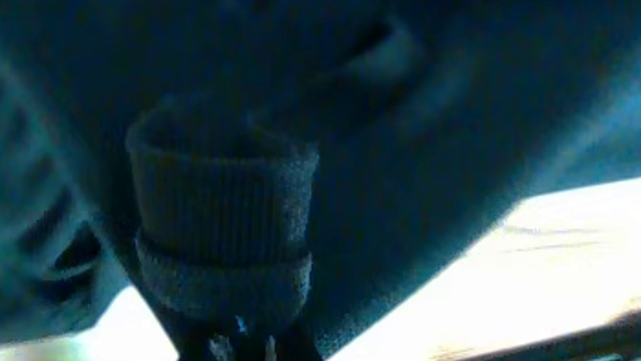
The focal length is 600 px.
- What is the distance between the camera and the spot at pixel [110, 66] (centimetres)? A rough figure will do. Reply in plain English.
- Estimated at 18 centimeters.
- Depth to the spot at pixel [220, 321], please. (Unit: centimetres) A rough figure will do. Reply in plain English.
- Roughly 9 centimeters.
- Which is closest to the camera between the spot at pixel [83, 116] and the spot at pixel [440, 50]? Reply in plain English.
- That's the spot at pixel [83, 116].
- Which one is more in the foreground, the spot at pixel [385, 72] or the spot at pixel [52, 2]? Reply in plain English.
- I'd say the spot at pixel [52, 2].
- Camera distance of the spot at pixel [178, 35] (centimetres)? A rough figure will do. Reply in plain English.
- Depth: 19 centimeters.
- How far is the spot at pixel [440, 50] located from the spot at pixel [83, 116] (centimetres)? A rough figure will do. Reply in plain English.
- Straight line: 13 centimeters.
